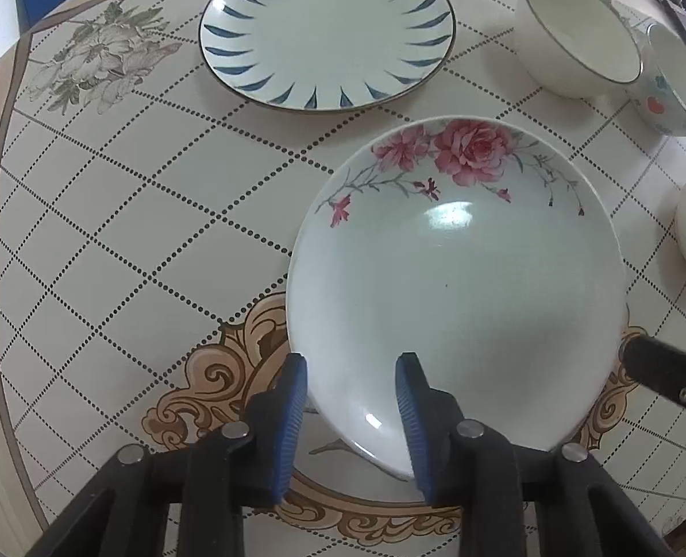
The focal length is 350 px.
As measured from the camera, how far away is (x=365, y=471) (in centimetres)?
20.5

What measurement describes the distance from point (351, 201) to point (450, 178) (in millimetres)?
63

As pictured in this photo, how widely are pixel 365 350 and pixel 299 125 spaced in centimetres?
14.6

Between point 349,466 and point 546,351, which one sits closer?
point 546,351

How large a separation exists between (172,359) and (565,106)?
346mm

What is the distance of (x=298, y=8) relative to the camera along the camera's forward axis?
8.35 inches

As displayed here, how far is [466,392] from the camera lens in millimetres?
189

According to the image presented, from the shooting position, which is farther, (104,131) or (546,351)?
(104,131)

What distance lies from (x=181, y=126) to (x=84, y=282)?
13.3 centimetres

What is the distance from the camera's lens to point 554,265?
18.7cm

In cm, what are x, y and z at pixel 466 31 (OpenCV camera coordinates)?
(9.8, -19.7, 21.7)

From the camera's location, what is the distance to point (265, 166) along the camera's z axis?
0.211m

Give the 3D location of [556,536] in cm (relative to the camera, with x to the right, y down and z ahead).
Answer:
(4.3, 5.3, 4.7)

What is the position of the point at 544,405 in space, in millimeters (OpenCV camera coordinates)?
(118, 75, 172)

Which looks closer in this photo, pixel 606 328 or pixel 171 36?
pixel 606 328

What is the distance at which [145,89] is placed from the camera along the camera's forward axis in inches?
8.37

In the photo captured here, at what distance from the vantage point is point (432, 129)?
173mm

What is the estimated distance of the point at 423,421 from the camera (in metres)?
0.084

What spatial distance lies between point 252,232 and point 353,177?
7.4 cm

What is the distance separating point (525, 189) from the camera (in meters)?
0.191

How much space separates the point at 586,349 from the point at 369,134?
19.2 centimetres
